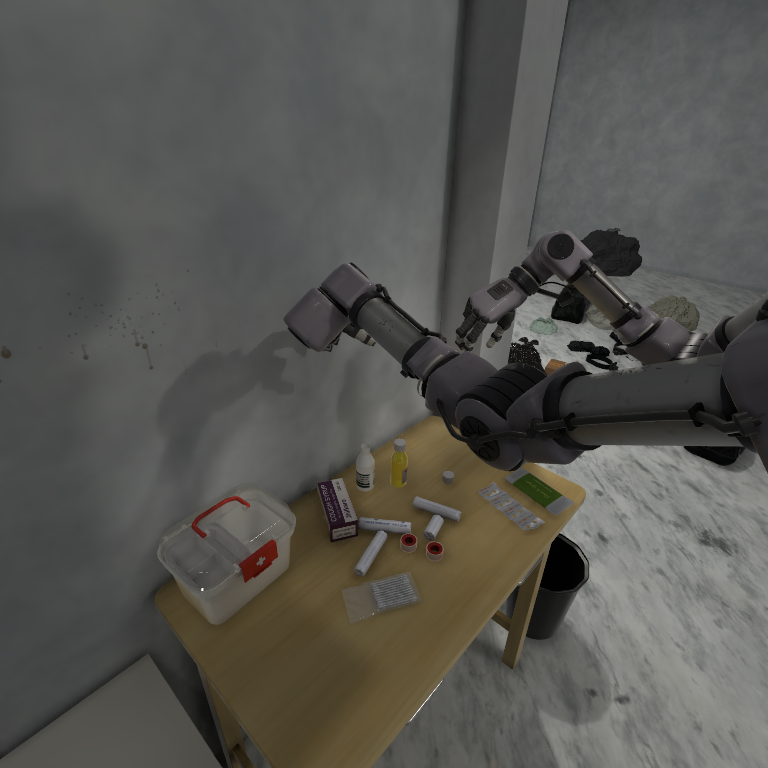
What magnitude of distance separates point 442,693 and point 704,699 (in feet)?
2.67

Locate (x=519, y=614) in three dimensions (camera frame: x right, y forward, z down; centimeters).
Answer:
(40.5, 141.7, 68.9)

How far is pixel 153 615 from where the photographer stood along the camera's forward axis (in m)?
0.94

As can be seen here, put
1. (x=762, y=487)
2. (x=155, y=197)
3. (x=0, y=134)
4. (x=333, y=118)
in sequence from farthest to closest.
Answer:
(x=762, y=487) > (x=333, y=118) > (x=155, y=197) > (x=0, y=134)

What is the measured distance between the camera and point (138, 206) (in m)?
0.66

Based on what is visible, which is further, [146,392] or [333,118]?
[333,118]

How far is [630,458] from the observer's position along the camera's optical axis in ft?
8.22

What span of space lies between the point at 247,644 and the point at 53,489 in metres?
0.41

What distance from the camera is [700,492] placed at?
2287 millimetres

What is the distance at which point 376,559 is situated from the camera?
991 mm

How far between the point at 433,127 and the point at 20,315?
0.86 m

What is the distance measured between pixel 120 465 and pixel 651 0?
252.59 inches

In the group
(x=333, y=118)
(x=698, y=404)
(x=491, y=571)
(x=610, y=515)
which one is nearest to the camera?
(x=698, y=404)

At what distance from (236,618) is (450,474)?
1.914ft

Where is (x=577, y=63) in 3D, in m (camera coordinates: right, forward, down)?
(2.192, 5.372, -3.630)

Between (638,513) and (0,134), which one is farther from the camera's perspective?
(638,513)

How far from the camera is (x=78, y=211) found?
611 mm

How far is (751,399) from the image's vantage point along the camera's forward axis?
0.24 m

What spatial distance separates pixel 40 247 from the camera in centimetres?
59.5

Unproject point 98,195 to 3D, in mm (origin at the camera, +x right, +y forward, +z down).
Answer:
(-374, 621, -247)

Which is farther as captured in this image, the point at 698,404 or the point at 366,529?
the point at 366,529

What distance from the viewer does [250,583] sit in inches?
34.48

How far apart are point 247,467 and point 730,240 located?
230.66 inches
